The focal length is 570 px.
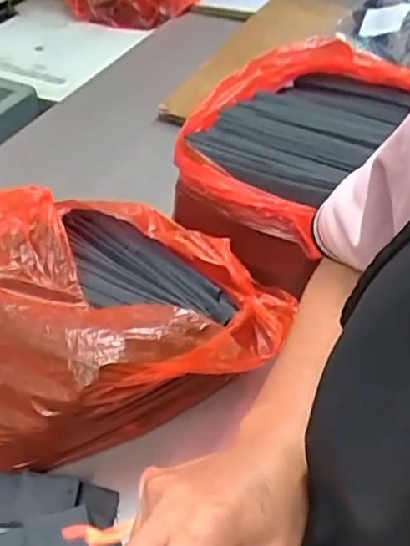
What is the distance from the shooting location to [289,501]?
257 millimetres

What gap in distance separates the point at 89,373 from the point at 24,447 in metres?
0.10

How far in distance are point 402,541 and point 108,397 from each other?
0.966ft

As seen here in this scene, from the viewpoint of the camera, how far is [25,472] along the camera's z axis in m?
0.48

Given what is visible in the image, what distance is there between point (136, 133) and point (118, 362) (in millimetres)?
641

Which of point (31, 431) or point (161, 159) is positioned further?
point (161, 159)

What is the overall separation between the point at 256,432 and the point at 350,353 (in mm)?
86

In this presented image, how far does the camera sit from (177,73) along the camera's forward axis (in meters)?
1.06

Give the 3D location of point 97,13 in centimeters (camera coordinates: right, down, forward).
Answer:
(-23.4, -55.1, 130.1)

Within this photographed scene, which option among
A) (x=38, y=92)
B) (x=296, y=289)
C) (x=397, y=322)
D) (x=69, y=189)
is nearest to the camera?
(x=397, y=322)

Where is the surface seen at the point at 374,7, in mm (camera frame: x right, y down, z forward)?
(299, -468, 1116)

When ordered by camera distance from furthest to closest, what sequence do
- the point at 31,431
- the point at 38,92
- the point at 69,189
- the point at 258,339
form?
the point at 38,92 → the point at 69,189 → the point at 258,339 → the point at 31,431

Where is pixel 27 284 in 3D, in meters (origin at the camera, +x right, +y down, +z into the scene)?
(-0.149, 0.010, 0.477)

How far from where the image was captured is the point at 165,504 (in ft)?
0.79

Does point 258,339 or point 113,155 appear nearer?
point 258,339

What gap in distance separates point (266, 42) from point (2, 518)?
1102mm

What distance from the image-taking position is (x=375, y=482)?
0.647 ft

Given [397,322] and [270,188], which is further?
[270,188]

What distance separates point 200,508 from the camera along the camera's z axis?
23.2 centimetres

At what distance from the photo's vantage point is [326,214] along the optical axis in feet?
1.25

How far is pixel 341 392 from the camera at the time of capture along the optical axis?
230mm

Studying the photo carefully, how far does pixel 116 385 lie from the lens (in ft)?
1.42

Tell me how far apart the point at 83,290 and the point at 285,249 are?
0.20m
